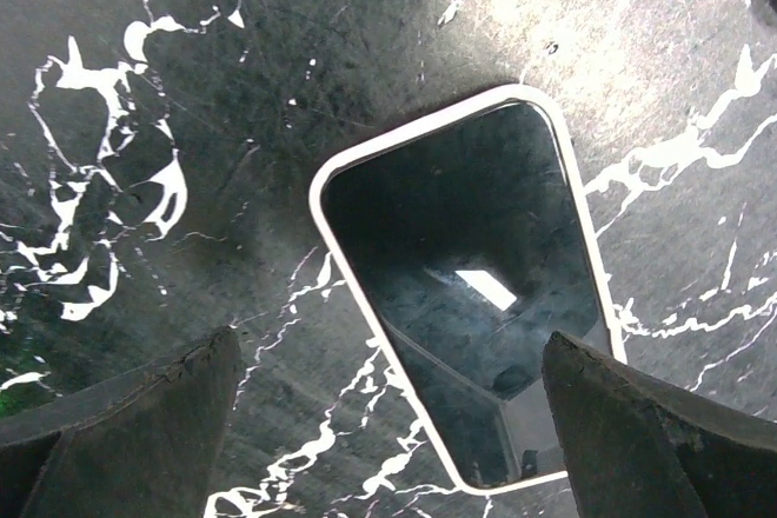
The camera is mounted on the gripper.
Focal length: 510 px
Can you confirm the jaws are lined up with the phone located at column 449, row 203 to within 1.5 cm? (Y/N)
N
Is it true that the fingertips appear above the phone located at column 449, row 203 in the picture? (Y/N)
N
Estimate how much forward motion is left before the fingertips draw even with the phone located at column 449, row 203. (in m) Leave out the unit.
0.032
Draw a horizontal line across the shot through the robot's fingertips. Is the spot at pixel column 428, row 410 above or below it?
below
